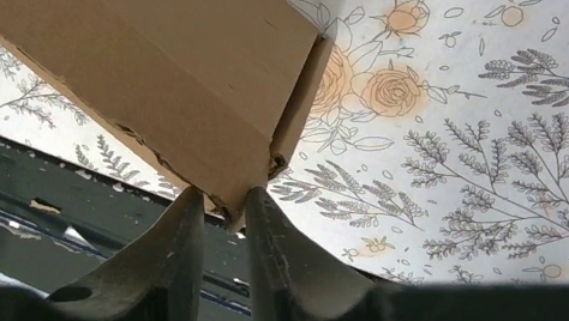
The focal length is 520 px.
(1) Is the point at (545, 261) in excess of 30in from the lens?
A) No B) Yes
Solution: A)
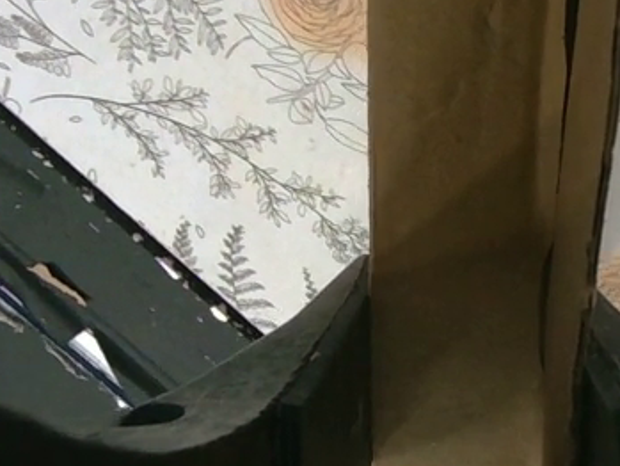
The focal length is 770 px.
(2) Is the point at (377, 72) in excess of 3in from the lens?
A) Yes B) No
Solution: A)
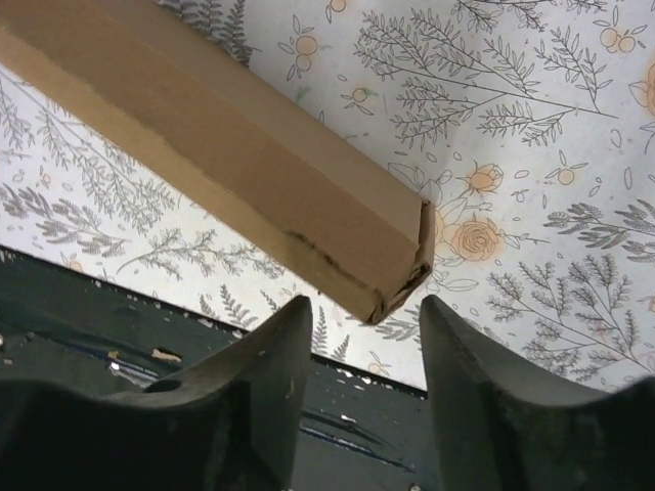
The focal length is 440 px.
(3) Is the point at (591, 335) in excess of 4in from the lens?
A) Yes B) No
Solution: A)
